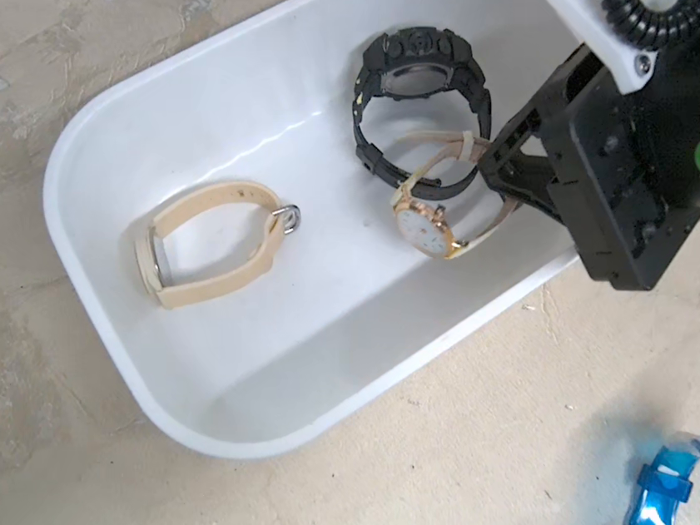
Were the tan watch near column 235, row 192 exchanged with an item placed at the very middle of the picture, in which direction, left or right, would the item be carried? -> left
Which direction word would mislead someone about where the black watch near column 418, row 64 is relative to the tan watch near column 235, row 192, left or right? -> left
